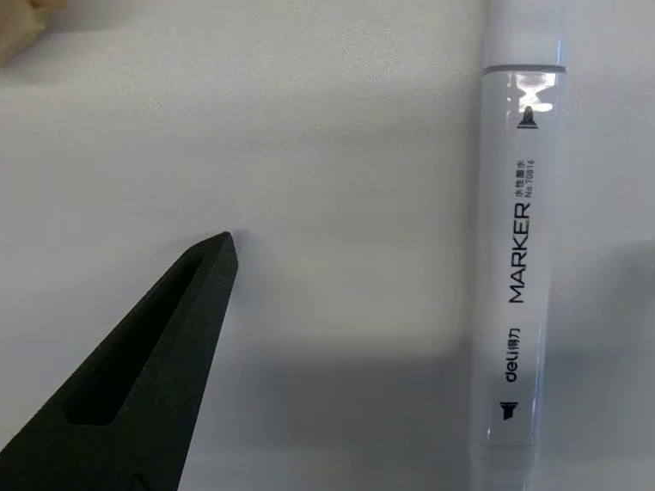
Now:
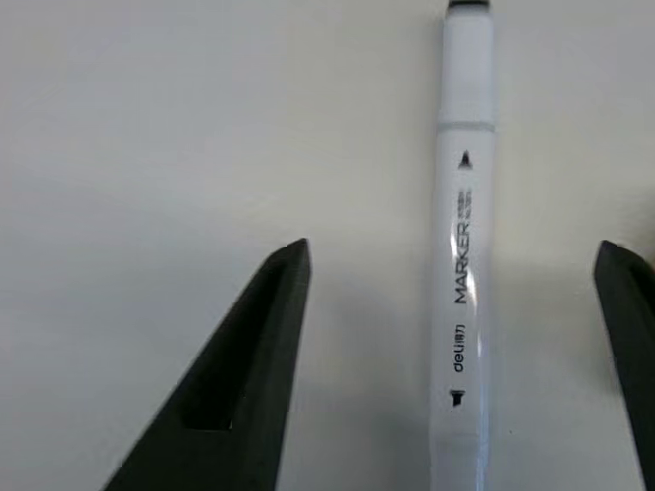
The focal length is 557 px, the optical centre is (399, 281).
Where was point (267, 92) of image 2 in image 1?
out of view
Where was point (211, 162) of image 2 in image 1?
out of view
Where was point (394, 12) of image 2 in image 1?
out of view
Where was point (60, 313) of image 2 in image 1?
out of view
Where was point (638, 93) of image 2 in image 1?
out of view
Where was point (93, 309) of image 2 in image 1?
out of view
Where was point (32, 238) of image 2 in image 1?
out of view
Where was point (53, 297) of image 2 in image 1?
out of view
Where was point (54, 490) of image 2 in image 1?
out of view
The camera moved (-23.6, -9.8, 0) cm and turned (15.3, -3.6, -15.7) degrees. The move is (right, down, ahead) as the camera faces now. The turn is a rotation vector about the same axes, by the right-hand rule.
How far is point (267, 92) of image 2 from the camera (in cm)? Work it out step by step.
Same point in image 1: out of view, so can't triangulate
Depth by eye ~ 17.3 cm
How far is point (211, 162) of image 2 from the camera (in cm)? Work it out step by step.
Same point in image 1: out of view, so can't triangulate
Depth by eye ~ 17.1 cm
